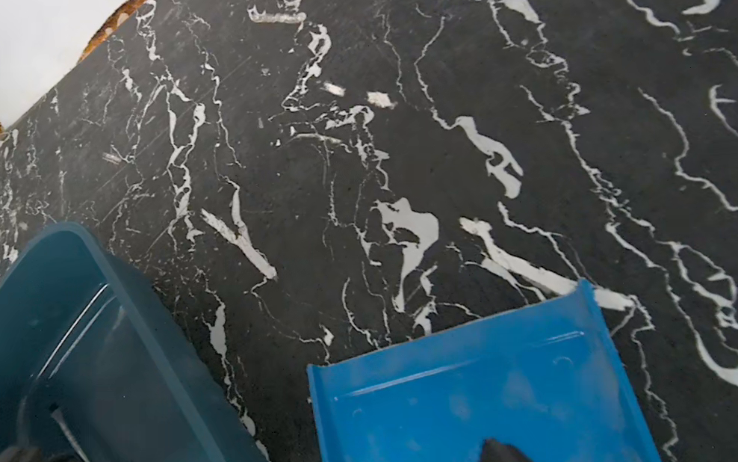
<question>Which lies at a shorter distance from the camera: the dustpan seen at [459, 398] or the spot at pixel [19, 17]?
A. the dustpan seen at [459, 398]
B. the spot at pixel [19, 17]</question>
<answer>A</answer>
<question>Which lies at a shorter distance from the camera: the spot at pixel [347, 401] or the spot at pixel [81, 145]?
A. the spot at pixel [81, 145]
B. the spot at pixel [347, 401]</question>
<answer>B</answer>
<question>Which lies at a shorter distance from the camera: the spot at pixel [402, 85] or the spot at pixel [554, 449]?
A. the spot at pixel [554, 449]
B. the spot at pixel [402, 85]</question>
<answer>A</answer>
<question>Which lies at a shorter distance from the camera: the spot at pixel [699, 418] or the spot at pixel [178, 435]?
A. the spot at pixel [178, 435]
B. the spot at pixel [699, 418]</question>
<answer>B</answer>
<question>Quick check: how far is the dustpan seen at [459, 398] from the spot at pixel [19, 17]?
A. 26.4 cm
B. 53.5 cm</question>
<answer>B</answer>
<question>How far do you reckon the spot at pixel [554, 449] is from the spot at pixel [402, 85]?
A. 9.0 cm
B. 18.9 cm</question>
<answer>B</answer>
